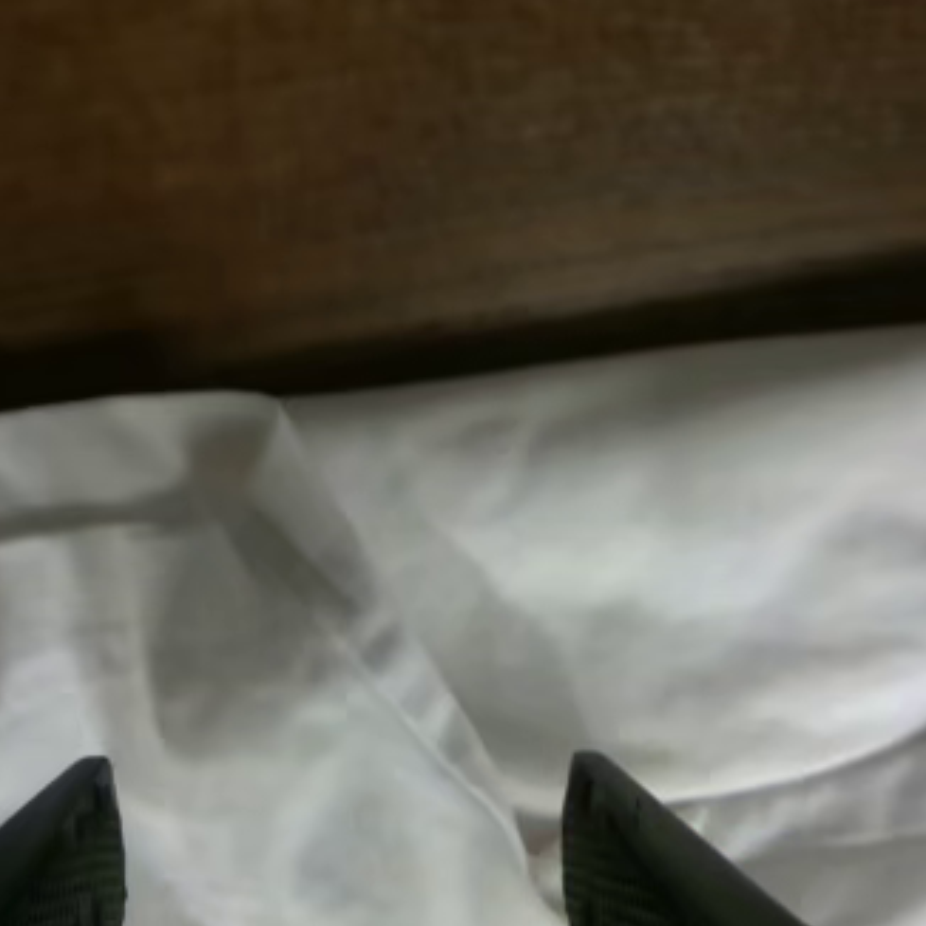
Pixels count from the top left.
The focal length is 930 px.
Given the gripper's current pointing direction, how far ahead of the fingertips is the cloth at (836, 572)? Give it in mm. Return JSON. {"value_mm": 46}
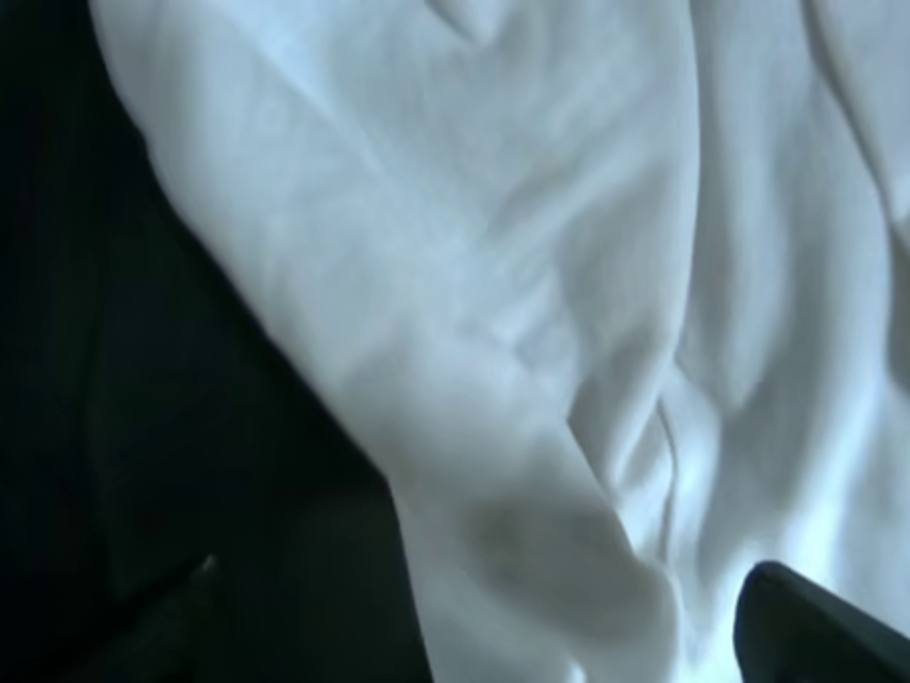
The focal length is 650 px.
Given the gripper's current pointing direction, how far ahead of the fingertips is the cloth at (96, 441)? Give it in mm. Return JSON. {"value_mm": 44}
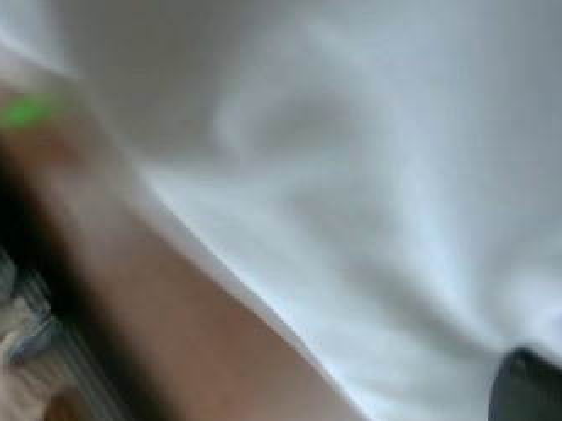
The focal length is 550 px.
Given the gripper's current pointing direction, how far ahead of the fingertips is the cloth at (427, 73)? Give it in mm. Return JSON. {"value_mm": 49}
